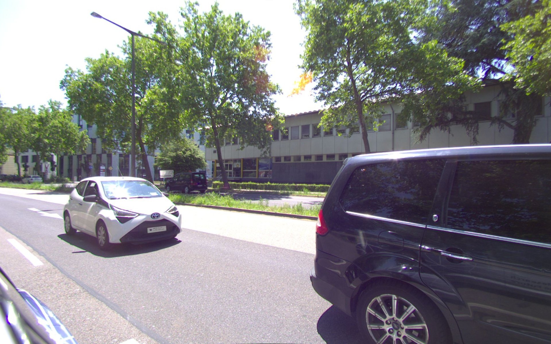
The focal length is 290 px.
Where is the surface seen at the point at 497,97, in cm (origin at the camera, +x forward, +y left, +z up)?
(2172, -1714, 540)

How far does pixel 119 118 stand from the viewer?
30228mm

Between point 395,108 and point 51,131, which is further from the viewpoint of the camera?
point 51,131

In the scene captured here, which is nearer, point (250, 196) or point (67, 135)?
point (250, 196)

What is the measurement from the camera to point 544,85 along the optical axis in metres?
12.3

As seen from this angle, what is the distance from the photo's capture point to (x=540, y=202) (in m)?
1.75

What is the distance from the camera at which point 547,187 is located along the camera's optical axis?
1.75m

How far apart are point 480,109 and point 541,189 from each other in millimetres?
25770

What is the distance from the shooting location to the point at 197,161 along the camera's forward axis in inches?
1961

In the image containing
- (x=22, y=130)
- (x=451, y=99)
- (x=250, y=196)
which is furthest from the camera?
(x=22, y=130)

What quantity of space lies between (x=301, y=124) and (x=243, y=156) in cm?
1009

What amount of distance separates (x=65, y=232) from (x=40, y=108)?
69358mm

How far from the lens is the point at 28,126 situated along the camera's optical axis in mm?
56157

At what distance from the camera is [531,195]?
1743 mm

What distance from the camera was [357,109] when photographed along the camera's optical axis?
65.5 ft

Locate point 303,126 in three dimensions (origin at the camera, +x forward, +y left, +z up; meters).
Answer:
(33.24, -3.73, 5.07)

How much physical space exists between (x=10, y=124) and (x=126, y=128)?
79.8 ft

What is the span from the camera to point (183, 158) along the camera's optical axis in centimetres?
4799

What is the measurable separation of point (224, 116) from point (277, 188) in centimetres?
891

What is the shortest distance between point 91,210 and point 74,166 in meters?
81.5

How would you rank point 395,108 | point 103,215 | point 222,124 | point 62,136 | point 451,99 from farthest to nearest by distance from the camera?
1. point 62,136
2. point 222,124
3. point 395,108
4. point 451,99
5. point 103,215

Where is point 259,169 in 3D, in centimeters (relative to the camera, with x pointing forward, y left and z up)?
(3855, 158, 21)
